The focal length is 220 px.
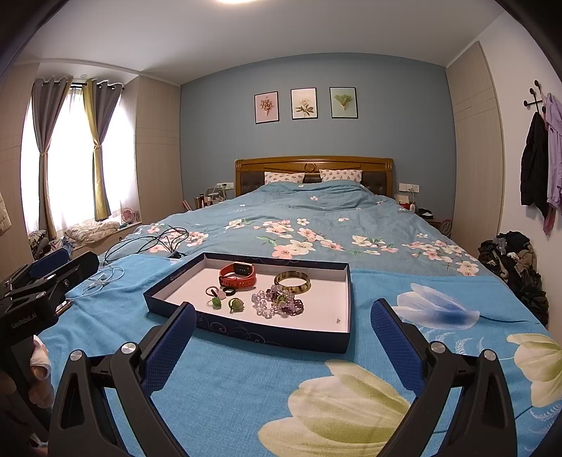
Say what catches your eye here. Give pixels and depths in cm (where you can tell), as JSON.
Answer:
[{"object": "flowered duvet", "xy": [316, 225], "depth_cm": 101.9}, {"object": "mottled green-brown bangle", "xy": [292, 281]}, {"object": "red-strapped smartwatch", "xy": [238, 275]}, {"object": "black ring", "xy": [229, 291]}, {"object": "bright blue floral blanket", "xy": [246, 387], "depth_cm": 17.7}, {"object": "shallow navy box tray", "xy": [246, 334], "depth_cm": 23.9}]

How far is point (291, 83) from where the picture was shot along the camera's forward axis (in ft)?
6.651

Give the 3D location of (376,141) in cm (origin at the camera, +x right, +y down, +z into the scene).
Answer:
(103.8, -111.5, 201.9)

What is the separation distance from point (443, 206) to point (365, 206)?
4.151 ft

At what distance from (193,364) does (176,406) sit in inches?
2.38

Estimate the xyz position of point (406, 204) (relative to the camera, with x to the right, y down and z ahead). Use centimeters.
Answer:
(136.3, -42.8, 205.8)

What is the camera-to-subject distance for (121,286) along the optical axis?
0.345 meters

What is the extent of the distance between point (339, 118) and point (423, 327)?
2.393 m

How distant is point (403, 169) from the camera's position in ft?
6.651

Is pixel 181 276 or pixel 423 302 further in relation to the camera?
pixel 181 276

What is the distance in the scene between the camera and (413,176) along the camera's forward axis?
2018mm

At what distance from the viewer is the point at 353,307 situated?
0.296 metres

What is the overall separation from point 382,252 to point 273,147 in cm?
206.6

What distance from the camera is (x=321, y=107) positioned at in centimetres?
205.0

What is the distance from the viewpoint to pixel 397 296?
1.007ft

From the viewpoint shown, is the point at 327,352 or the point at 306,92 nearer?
the point at 327,352

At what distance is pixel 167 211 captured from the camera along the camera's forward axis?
262.3 centimetres

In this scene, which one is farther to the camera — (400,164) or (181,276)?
(400,164)
